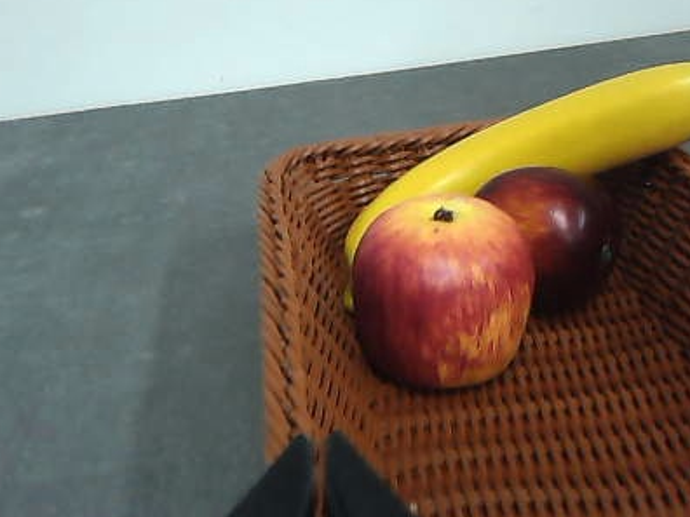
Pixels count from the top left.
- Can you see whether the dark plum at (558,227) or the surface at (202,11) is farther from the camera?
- The surface at (202,11)
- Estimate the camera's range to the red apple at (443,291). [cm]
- 27.8 cm
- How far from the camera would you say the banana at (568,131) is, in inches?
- 14.2 in
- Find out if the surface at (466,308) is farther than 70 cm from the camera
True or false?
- False
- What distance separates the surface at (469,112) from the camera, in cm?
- 61.0 cm
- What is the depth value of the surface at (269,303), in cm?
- 28.4 cm
